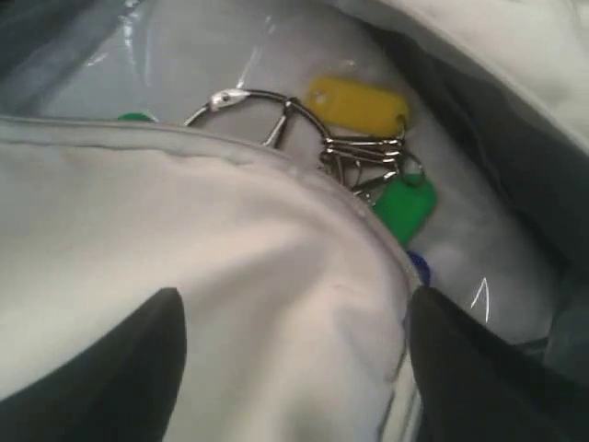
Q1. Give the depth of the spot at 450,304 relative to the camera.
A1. 104 mm

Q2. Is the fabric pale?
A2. Yes, the fabric is pale.

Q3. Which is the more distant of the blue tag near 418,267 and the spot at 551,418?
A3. The blue tag near 418,267

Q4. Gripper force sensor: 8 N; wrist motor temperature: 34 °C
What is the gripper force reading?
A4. 8 N

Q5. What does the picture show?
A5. A metal ring with colourful tags lies on a grey surface, partly covered by white fabric, with two dark gripper fingers in front.

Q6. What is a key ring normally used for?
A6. Keeping keys together

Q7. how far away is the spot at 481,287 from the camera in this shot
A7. 206 mm

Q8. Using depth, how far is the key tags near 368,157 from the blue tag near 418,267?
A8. 53 mm

